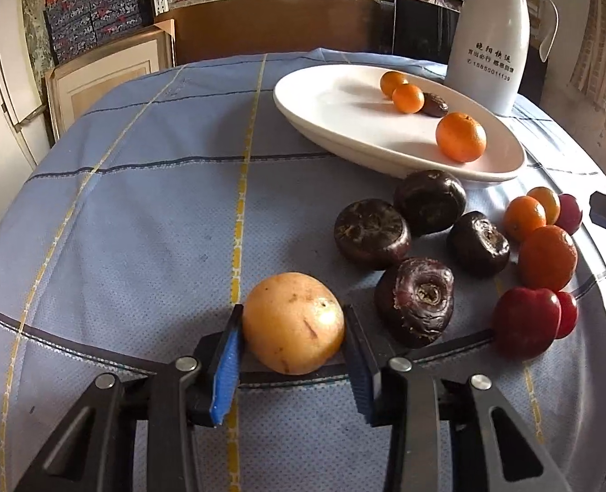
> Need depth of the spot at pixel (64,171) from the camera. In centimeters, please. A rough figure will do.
It's about 21 cm away.
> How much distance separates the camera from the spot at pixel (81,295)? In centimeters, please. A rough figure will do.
It's roughly 13 cm from the lens.
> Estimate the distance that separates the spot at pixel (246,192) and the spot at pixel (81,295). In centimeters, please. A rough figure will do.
I'd say 13 cm.
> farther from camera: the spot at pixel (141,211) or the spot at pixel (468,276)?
It would be the spot at pixel (141,211).
